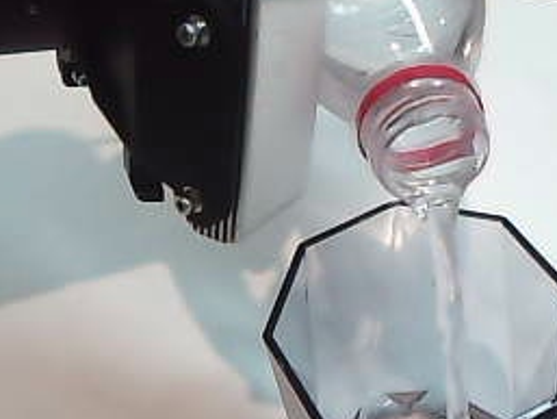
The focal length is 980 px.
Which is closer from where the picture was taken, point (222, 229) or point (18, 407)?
point (222, 229)

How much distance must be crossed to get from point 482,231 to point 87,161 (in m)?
0.233

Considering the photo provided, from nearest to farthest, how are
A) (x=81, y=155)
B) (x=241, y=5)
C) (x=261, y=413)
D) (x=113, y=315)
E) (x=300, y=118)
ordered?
1. (x=241, y=5)
2. (x=300, y=118)
3. (x=261, y=413)
4. (x=113, y=315)
5. (x=81, y=155)

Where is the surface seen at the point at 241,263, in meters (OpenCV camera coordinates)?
(-0.015, 0.022, 0.407)

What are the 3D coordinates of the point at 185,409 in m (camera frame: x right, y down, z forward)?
(-0.033, 0.072, 0.364)

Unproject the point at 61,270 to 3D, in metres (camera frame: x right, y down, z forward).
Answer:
(-0.089, 0.025, 0.414)

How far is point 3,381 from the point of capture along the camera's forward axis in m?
0.381

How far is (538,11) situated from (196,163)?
1.047 feet

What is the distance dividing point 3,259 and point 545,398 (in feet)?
0.813

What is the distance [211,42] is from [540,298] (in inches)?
4.65

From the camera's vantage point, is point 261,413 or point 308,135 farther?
point 261,413

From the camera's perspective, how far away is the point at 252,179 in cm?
22.8

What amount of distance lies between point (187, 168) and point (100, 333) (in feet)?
0.564

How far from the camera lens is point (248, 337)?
0.383 metres

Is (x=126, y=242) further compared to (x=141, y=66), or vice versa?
(x=126, y=242)

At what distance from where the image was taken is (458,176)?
0.250 metres

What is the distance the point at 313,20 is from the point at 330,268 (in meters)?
0.092

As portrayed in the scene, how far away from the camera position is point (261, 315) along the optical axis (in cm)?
38.8

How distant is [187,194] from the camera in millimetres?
241

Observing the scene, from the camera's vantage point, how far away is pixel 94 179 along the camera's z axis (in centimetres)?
44.9

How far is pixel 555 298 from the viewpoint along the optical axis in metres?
0.258

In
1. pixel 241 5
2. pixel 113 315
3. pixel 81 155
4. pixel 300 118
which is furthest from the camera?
pixel 81 155

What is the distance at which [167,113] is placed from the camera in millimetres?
230
